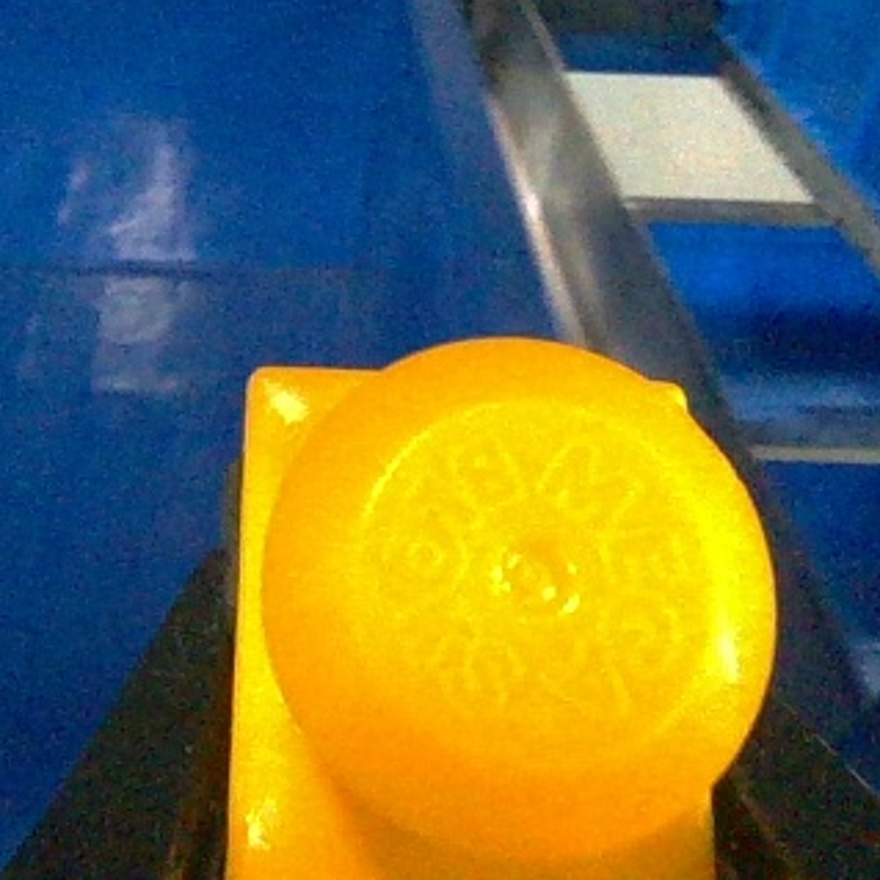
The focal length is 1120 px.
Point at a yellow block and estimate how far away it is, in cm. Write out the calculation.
Pixel: (511, 608)
Edges: (238, 654), (767, 677)
Apparent size = sqrt((767 - 238)**2 + (677 - 654)**2) = 529 px
Physical size ~ 3.2 cm
Depth = focal length * physical size / apparent size = 1120 * 3.2 / 529 = 6.8 cm
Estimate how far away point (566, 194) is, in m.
0.658
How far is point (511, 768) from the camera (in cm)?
6.2
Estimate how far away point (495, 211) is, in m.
0.300
